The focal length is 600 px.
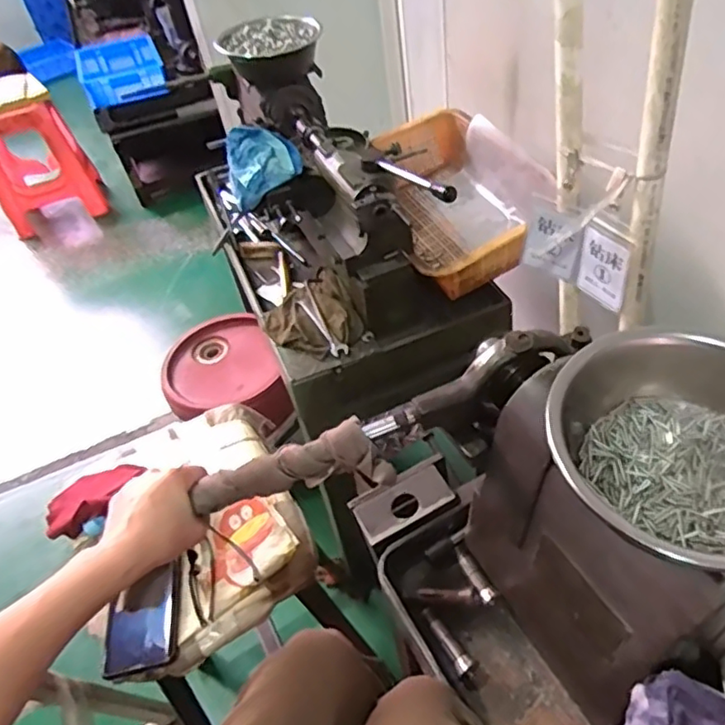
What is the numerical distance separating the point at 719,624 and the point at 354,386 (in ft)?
2.085

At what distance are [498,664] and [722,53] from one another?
769mm

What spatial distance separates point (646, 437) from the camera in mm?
430

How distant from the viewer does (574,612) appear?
511mm

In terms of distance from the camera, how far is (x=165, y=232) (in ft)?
8.529

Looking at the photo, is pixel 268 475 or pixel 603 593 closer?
pixel 603 593

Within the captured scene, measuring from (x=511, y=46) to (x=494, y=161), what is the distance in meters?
0.231

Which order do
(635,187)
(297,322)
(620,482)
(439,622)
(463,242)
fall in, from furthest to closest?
(463,242)
(297,322)
(439,622)
(635,187)
(620,482)

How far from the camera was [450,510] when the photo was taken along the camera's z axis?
27.85 inches

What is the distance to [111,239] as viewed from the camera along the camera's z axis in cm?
270.5

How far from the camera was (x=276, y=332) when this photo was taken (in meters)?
0.944

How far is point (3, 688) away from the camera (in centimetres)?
38.1

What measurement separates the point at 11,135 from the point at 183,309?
107.1 centimetres

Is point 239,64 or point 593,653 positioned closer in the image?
point 593,653

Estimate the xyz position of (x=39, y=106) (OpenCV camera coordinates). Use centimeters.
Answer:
(-125.6, -100.6, 244.9)

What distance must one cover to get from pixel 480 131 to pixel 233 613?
0.882 meters

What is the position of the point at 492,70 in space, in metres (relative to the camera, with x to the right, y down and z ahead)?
(0.267, -0.599, 1.196)

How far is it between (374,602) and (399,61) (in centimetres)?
142.3

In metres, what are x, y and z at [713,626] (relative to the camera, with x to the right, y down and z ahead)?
(0.228, 0.172, 0.378)

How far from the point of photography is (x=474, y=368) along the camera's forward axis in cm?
54.5

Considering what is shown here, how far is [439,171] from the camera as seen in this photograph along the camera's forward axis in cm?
121.0

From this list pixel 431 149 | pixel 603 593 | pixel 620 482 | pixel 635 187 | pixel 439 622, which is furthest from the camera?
pixel 431 149

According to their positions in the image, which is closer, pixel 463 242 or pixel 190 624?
pixel 190 624
